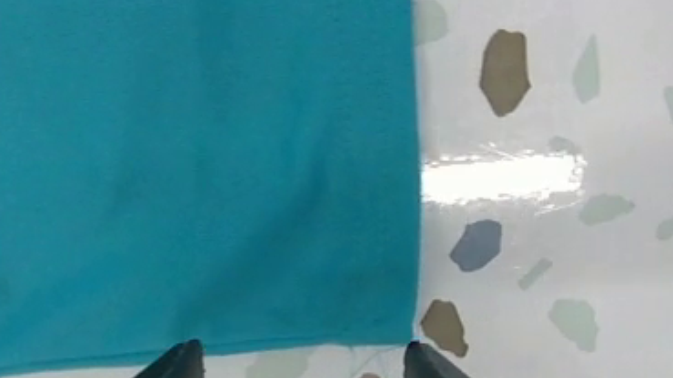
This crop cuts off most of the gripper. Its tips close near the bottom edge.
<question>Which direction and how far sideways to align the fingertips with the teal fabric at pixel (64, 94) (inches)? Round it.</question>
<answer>2 inches left</answer>
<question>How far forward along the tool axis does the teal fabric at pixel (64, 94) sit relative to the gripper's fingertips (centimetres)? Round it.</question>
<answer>7 centimetres</answer>
